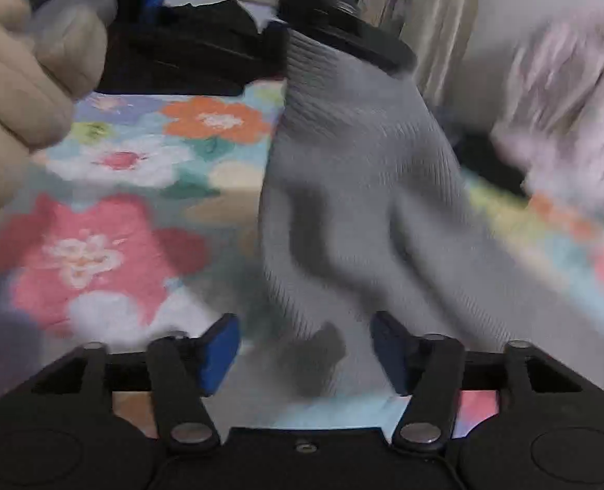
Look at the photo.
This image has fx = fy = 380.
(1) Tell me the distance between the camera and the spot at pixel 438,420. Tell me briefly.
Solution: Somewhere near 61 mm.
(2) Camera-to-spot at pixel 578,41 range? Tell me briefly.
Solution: Looks like 633 mm.
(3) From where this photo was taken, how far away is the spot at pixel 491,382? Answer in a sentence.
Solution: I'd estimate 85 mm.
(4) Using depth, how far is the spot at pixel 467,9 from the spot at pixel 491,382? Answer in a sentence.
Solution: It's about 1321 mm.
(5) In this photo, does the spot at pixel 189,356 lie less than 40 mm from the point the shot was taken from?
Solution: No.
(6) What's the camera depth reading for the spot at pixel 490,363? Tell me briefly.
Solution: Roughly 83 mm.
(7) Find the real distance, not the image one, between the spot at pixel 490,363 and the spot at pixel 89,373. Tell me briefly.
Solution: roughly 93 mm
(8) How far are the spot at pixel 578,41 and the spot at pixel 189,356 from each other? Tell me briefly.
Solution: Best guess: 990 mm.
